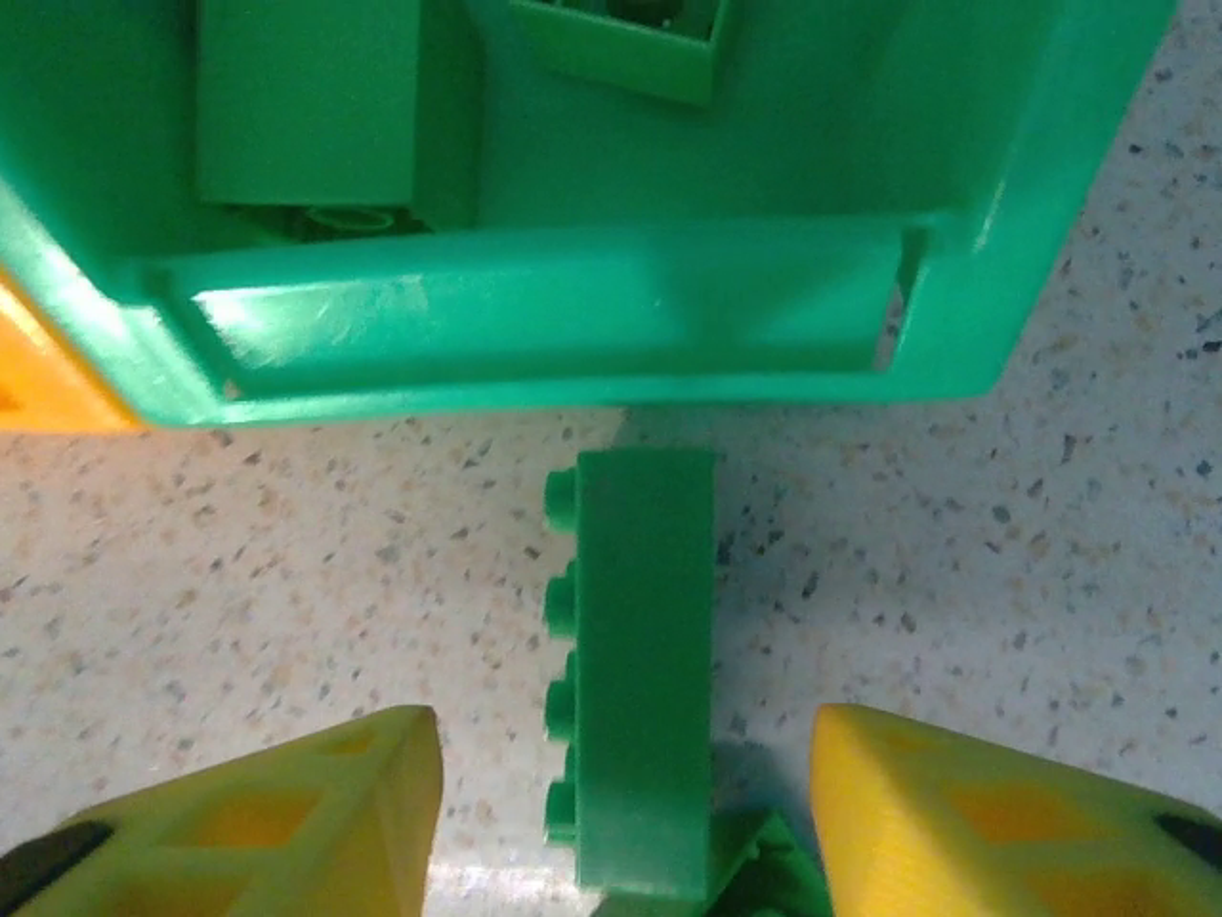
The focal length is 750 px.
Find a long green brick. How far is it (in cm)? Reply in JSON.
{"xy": [648, 669], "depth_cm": 10.5}
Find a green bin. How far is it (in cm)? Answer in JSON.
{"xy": [575, 316], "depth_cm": 9.5}
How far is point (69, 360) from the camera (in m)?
0.10
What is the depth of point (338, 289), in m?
0.09
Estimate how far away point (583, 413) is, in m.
0.14
